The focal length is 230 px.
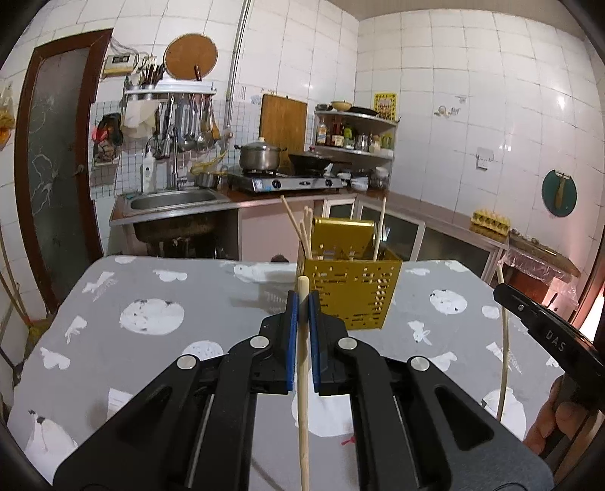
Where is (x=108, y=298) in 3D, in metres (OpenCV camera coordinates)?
(-0.366, 0.110, 0.316)

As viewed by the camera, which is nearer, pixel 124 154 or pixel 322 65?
pixel 124 154

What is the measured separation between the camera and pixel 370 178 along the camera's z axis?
6.669 ft

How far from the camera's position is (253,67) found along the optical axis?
1.35m

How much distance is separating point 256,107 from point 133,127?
0.91 meters

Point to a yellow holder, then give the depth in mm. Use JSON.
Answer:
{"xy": [351, 295], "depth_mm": 340}

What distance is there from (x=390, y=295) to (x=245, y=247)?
0.98 m

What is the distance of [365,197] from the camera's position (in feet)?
5.26

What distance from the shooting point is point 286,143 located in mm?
1759

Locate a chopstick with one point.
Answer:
[303, 396]

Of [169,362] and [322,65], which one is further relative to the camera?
[322,65]

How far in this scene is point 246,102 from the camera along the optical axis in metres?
1.44

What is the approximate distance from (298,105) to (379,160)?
892 mm

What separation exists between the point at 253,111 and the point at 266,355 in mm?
1776

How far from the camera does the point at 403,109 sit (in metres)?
1.74

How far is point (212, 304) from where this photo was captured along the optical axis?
0.38 m

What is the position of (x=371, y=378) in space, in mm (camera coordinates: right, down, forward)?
(19, 38, 54)

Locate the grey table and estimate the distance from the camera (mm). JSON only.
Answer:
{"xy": [159, 302], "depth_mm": 354}

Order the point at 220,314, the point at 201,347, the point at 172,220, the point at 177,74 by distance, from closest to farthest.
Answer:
the point at 201,347
the point at 220,314
the point at 172,220
the point at 177,74

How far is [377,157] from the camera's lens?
6.623 ft
